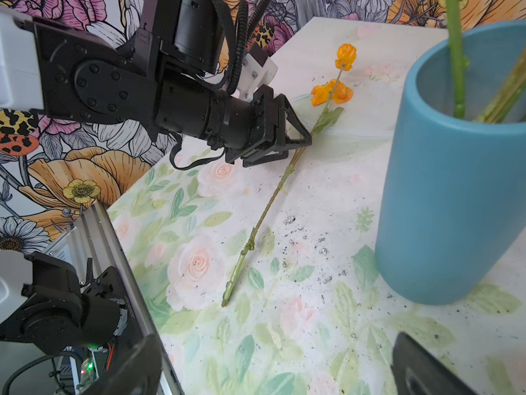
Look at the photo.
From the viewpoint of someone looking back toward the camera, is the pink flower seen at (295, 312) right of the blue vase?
Yes.
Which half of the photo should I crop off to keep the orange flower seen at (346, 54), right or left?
Left.
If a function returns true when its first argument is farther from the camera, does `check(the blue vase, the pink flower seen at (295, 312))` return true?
No.
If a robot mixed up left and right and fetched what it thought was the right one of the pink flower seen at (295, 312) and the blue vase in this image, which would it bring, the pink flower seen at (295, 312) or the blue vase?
The pink flower.
